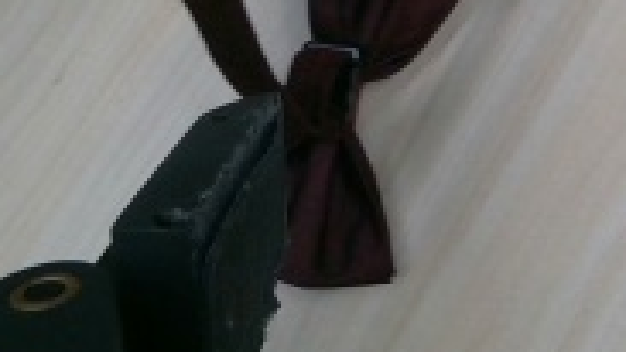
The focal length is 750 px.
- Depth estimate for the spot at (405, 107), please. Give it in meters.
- 0.251m.
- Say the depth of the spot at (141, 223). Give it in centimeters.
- 7.5cm.
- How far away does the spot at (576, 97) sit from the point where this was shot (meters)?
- 0.237m.
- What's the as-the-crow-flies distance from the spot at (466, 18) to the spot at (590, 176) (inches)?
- 2.7in.
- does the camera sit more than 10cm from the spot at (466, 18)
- Yes.
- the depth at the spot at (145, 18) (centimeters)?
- 27.9cm.
